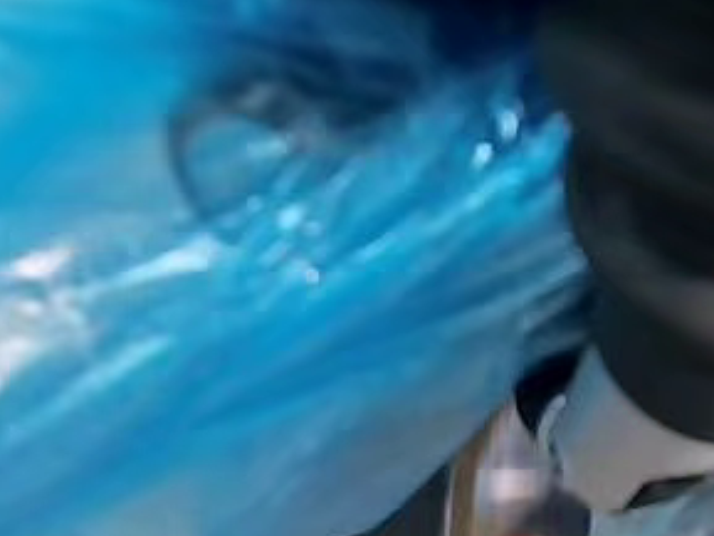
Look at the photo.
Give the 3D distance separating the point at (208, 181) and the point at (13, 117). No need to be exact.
19 millimetres
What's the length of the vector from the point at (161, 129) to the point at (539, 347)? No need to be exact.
51 millimetres
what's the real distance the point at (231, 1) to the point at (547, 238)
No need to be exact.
41 millimetres
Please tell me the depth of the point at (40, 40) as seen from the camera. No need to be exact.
89 millimetres
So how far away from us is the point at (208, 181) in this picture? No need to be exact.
88 millimetres
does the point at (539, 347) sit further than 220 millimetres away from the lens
no
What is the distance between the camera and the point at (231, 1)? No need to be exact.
88 millimetres
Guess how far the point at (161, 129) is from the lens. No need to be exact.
89 millimetres
